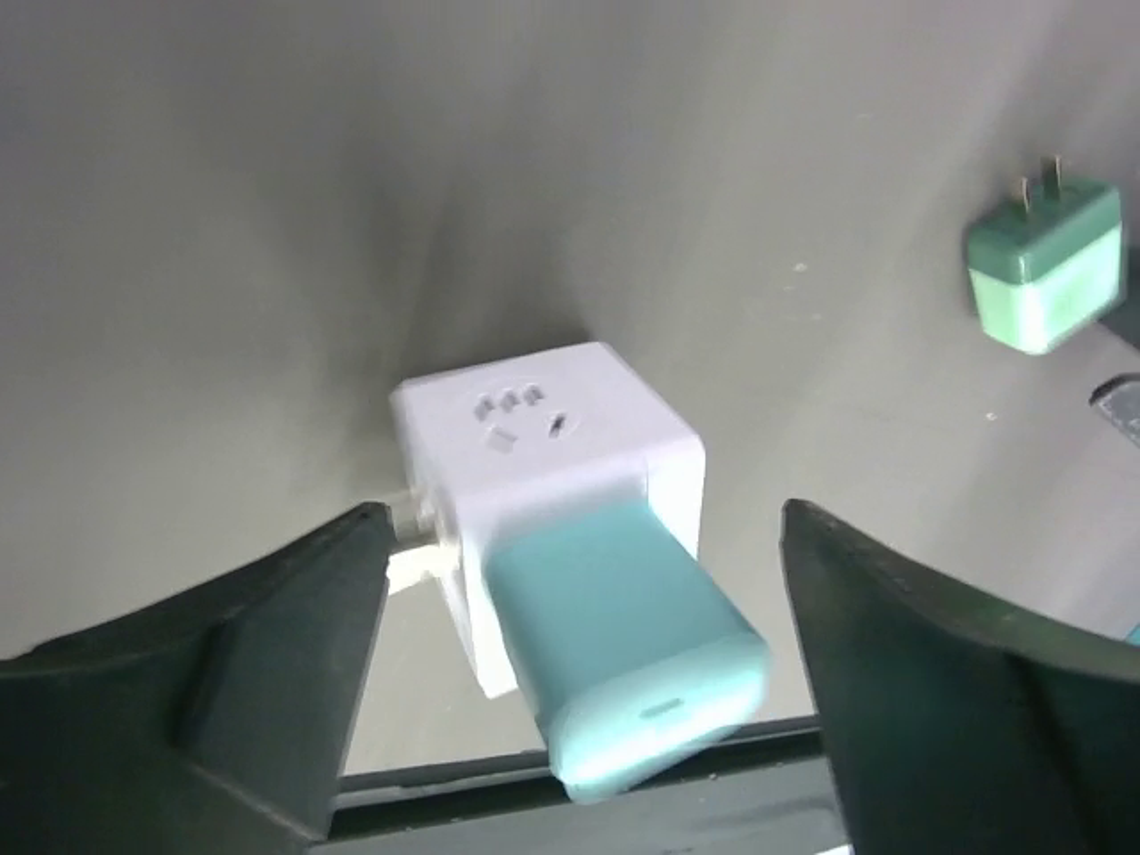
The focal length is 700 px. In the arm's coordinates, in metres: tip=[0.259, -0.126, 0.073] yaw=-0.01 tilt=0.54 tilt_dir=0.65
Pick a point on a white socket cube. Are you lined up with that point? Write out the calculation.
White socket cube: pixel (533, 446)
Going straight down, the gripper lands at: (583, 518)
Gap right in the image ≈ -0.006 m
Gap up in the image ≈ 0.012 m
Image right, in the arm's axes = (cos(yaw), sin(yaw)) = (cos(-0.01), sin(-0.01)) = (1.000, -0.010)
Image up, in the arm's axes = (-sin(yaw), cos(yaw)) = (0.010, 1.000)
Move = gap right · image right + gap up · image up = -0.006 · (1.000, -0.010) + 0.012 · (0.010, 1.000) = (-0.006, 0.012) m
Target = tip + move = (0.259, -0.126) + (-0.006, 0.012) = (0.253, -0.114) m
Length of the move = √((-0.006)² + 0.012²) = 0.013 m
Lined up (within 0.02 m)? 0.013 < 0.02, so yes
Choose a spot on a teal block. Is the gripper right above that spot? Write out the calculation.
Teal block: pixel (626, 659)
Going straight down, the gripper lands at: (583, 518)
Gap right in the image ≈ -0.008 m (measured parallel to the ground, though from here the point appears right of the landing spot)
Gap up in the image ≈ -0.003 m
Image right, in the arm's axes = (cos(yaw), sin(yaw)) = (cos(-0.01), sin(-0.01)) = (1.000, -0.010)
Image up, in the arm's axes = (-sin(yaw), cos(yaw)) = (0.010, 1.000)
Move = gap right · image right + gap up · image up = -0.008 · (1.000, -0.010) + (-0.003) · (0.010, 1.000) = (-0.008, -0.003) m
Target = tip + move = (0.259, -0.126) + (-0.008, -0.003) = (0.251, -0.129) m
Length of the move = √((-0.008)² + (-0.003)²) = 0.009 m
Lined up (within 0.02 m)? 0.009 < 0.02, so yes
